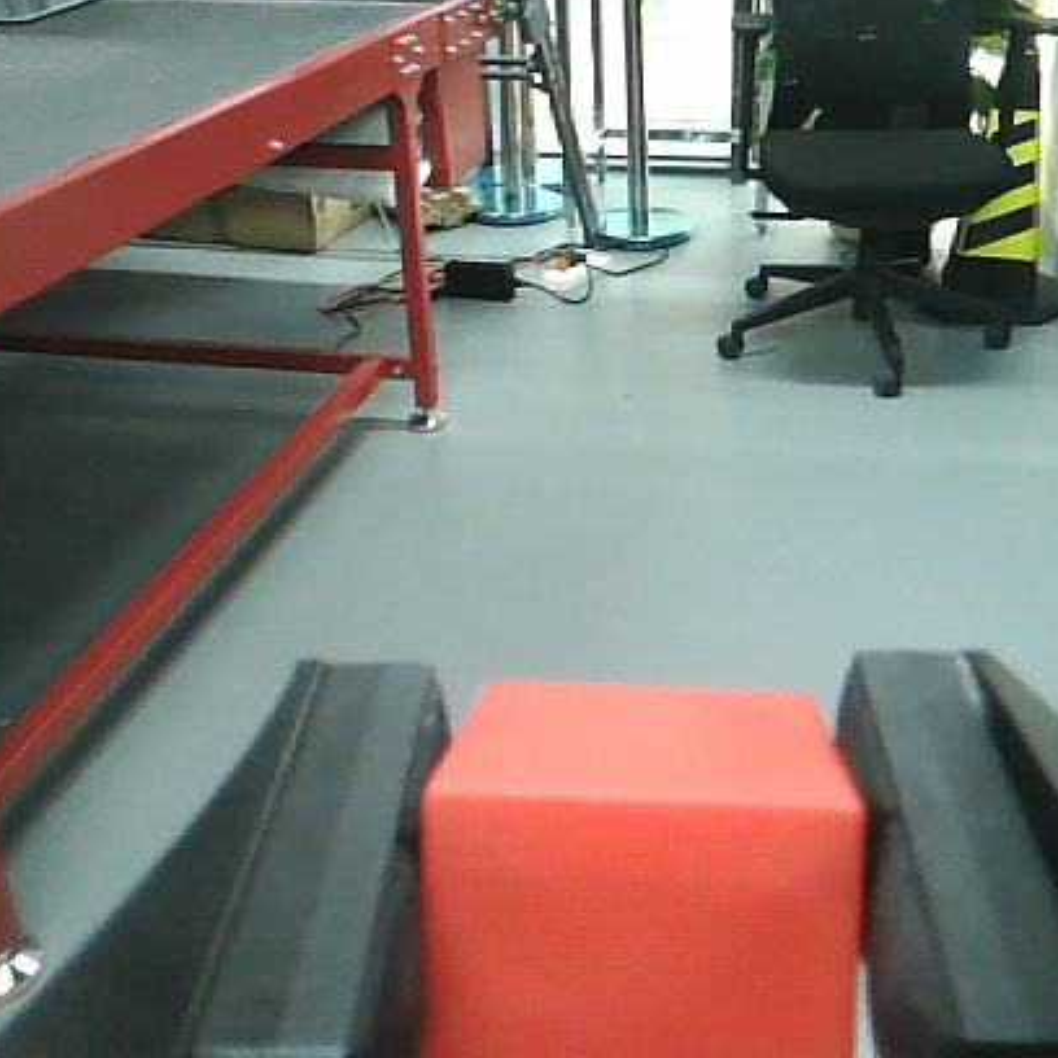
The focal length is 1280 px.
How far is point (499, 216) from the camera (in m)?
3.706
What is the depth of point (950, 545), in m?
2.065
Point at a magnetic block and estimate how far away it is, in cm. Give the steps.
Position in the image: (641, 851)
Opposite edges: (423, 869), (862, 869)
Span in the image = 862 − 423 = 439 px
Physical span ≈ 3.1 cm
Distance = focal length × physical span / span in the image = 1280 × 3.1 / 439 = 9.0 cm
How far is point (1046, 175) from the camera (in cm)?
317.0
